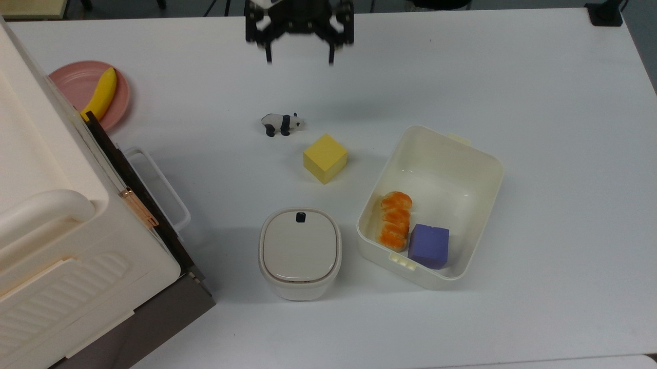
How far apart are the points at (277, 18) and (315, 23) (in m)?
0.05
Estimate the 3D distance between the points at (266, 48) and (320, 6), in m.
0.12
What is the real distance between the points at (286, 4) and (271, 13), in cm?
4.8
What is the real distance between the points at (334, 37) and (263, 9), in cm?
10.8
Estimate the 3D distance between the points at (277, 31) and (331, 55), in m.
0.09
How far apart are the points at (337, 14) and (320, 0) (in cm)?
5.4
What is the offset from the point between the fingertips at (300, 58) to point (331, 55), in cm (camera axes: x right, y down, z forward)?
4.7, 0.1, -2.3
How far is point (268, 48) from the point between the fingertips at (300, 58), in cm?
5.6
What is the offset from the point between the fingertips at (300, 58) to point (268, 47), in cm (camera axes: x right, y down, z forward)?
-4.2, -0.5, -3.7
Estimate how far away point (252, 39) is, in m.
0.64
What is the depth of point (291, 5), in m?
0.55
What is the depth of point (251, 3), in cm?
59.6
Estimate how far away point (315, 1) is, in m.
0.55
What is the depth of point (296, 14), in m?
0.56
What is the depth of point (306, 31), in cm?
62.6
